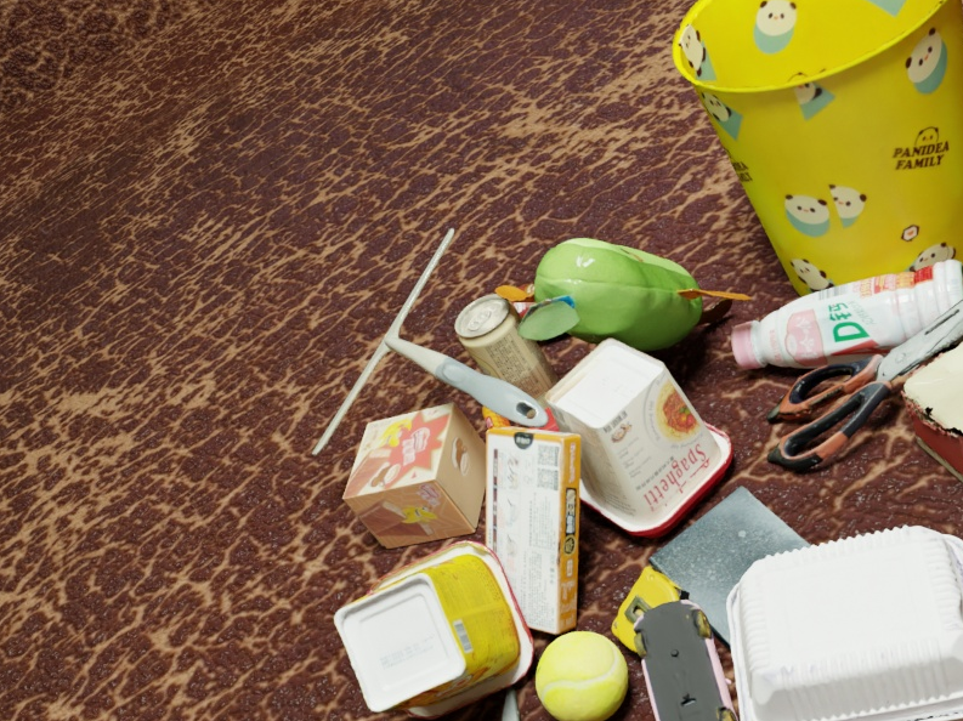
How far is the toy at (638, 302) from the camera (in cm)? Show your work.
Edges: (495, 289), (729, 308)
Physical span ≈ 20.0 cm
Span in the image = √((729 - 495)² + (308 - 289)²) = 235 px
Focal length ≈ 1110 px
Distance from the camera = focal length · physical span / span in the image = 1110 · 20.0 / 235 = 94.5 cm
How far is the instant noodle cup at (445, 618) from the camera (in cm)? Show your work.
Edges: (353, 671), (516, 601)
Physical span ≈ 12.8 cm
Span in the image = √((516 - 353)² + (671 - 601)²) = 177 px
Distance from the camera = focal length · physical span / span in the image = 1110 · 12.8 / 177 = 80.3 cm
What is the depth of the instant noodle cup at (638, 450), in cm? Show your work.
Edges: (567, 372), (690, 511)
Physical span ≈ 14.8 cm
Span in the image = √((690 - 567)² + (511 - 372)²) = 186 px
Distance from the camera = focal length · physical span / span in the image = 1110 · 14.8 / 186 = 88.3 cm
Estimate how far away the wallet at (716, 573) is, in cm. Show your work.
Edges: (768, 508), (689, 599)
Physical span ≈ 9.0 cm
Span in the image = √((768 - 689)² + (599 - 508)²) = 121 px
Distance from the camera = focal length · physical span / span in the image = 1110 · 9.0 / 121 = 82.6 cm
